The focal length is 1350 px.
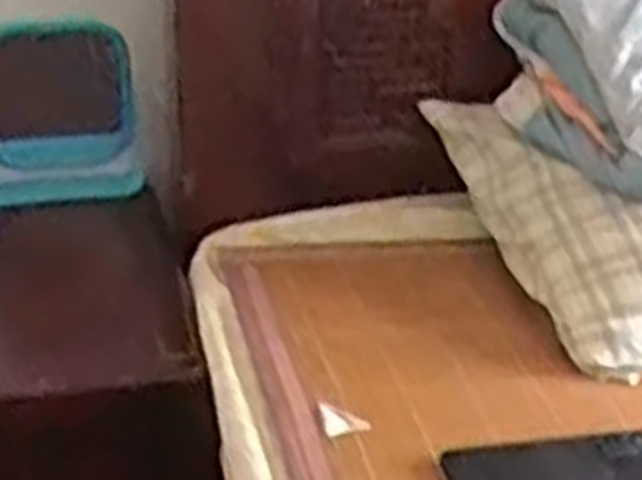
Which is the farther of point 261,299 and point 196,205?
point 196,205

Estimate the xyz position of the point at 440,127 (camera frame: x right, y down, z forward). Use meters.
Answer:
(0.111, -0.104, 1.260)

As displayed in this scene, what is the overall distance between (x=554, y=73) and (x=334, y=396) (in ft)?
1.26

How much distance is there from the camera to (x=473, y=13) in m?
1.32

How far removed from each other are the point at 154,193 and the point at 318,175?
166mm

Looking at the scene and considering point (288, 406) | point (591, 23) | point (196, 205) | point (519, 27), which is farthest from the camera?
point (196, 205)

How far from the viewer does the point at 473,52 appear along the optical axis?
4.406ft

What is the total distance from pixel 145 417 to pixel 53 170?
0.32 meters

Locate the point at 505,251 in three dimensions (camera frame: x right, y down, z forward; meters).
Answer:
(0.157, 0.010, 1.145)

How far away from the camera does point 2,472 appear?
103.8 cm

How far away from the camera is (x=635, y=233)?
1.06 meters

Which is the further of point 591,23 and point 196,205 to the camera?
point 196,205

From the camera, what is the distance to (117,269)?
1.33 meters

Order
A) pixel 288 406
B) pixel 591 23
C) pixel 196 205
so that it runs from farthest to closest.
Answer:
pixel 196 205, pixel 591 23, pixel 288 406

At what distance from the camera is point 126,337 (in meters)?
1.43

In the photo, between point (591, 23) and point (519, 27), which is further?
point (519, 27)

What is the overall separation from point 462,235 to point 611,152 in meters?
0.20

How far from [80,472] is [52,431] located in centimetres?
4.0

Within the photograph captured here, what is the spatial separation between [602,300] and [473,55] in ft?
1.27

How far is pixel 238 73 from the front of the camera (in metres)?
1.26

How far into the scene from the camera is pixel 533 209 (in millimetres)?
1130

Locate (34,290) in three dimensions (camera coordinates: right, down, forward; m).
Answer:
(-0.266, 0.047, 1.275)

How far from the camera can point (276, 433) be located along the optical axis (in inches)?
36.75
